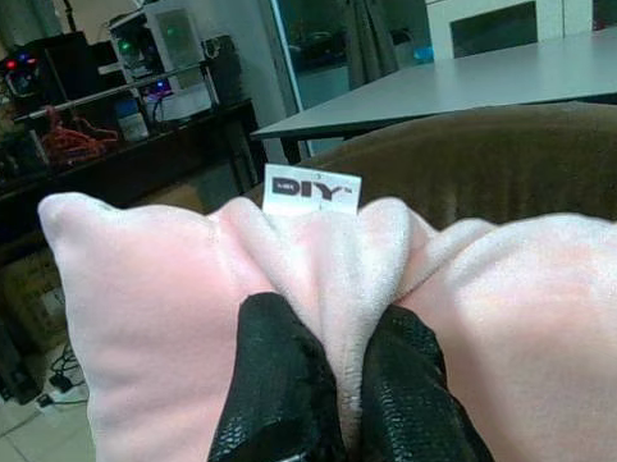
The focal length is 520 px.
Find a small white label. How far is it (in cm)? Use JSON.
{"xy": [311, 191], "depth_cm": 13.4}
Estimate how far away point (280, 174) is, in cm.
13.7
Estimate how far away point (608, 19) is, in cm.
118.4
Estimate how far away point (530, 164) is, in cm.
66.6
